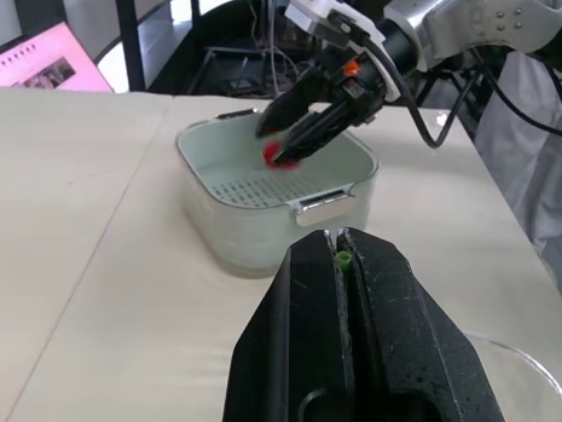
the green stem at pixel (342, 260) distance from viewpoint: 8.1 cm.
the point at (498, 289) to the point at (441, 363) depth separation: 32.5 cm.
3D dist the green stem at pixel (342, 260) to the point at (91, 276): 34.4 cm.
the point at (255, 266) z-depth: 36.8 cm.
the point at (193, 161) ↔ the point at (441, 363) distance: 38.3 cm.
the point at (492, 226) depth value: 45.3 cm.
